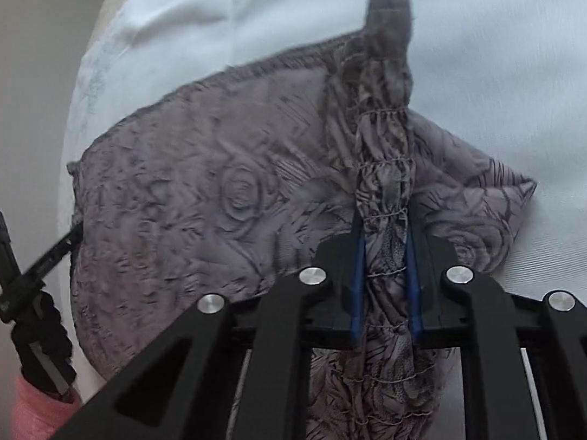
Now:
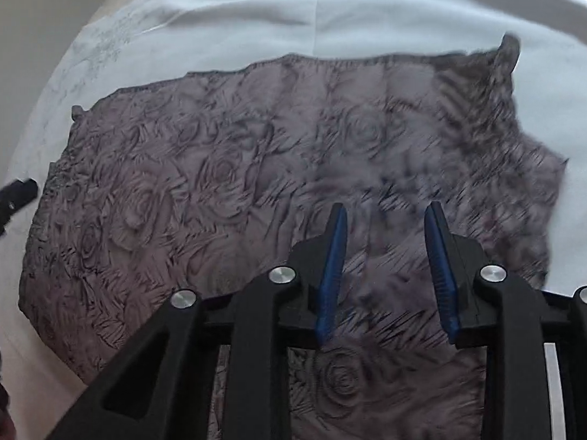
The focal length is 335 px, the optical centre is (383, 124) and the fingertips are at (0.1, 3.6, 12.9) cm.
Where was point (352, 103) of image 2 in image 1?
[226, 152]
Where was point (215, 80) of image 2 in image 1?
[138, 126]
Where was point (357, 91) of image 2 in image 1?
[236, 129]
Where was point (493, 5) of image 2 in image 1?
out of view
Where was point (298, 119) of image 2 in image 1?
[187, 178]
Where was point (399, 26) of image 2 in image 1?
out of view
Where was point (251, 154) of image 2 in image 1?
[158, 224]
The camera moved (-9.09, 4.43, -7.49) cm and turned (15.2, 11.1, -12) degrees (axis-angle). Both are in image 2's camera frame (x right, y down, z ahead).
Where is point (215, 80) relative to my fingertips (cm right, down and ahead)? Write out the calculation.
In image 1: (138, 126)
Lens distortion: too large to triangulate
Estimated depth ~ 24.1 cm
Right of the camera ~ -13.3 cm
Down from the camera ~ -3.5 cm
Offset = (right, down, depth) - fingertips = (-13.3, -3.5, 24.1) - (0.1, 3.6, 12.9) = (-13.4, -7.1, 11.2) cm
Would the fingertips close on that exact spot? no
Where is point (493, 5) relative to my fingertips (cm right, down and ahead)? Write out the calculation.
In image 1: out of view, so can't triangulate
Estimated depth ~ 29.5 cm
Right of the camera ~ 10.6 cm
Down from the camera ~ -11.5 cm
Offset = (right, down, depth) - fingertips = (10.6, -11.5, 29.5) - (0.1, 3.6, 12.9) = (10.5, -15.1, 16.6) cm
Would the fingertips close on that exact spot? no
